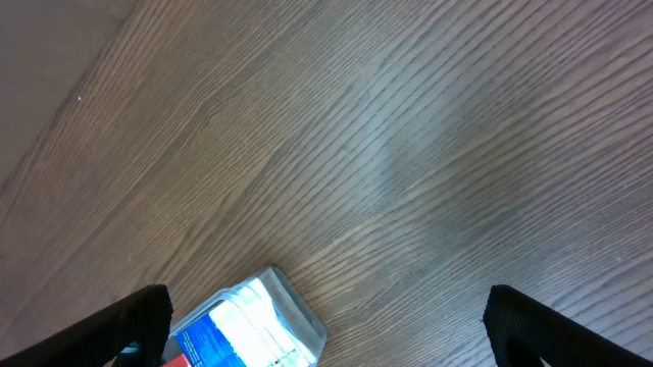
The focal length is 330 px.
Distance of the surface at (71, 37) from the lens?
About 391 mm.
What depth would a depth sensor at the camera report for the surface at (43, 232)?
About 509 mm.
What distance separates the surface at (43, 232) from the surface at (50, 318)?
About 144 mm.
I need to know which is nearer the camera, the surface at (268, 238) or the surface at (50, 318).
The surface at (268, 238).
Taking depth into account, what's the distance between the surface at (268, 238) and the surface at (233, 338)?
About 117 mm.
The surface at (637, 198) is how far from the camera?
About 280 mm.
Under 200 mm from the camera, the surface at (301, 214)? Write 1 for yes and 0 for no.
0
